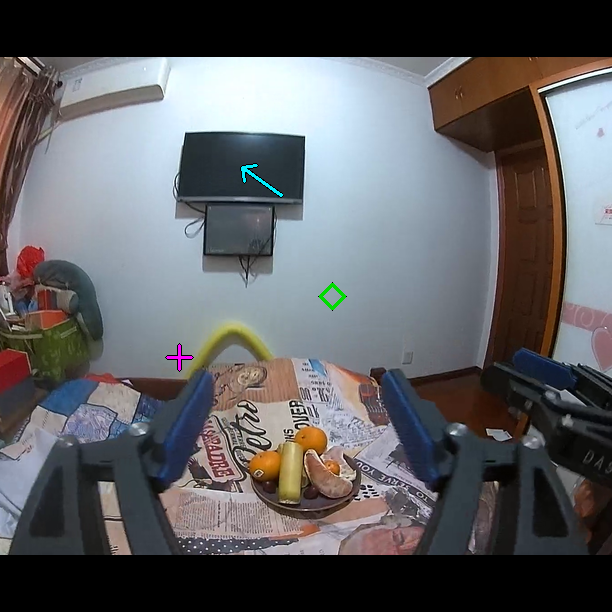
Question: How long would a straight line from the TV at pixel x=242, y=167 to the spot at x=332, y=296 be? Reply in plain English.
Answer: The TV at pixel x=242, y=167 and the spot at x=332, y=296 are 3.2 feet apart.

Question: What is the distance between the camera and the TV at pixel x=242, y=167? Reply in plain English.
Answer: The photo places the TV at pixel x=242, y=167 at a depth of 4.6 feet.

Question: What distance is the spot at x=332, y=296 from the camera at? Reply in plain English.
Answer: From the lens, the spot at x=332, y=296 is about 5.8 feet away.

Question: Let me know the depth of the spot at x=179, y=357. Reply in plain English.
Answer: The camera is separated from the spot at x=179, y=357 by 5.2 feet.

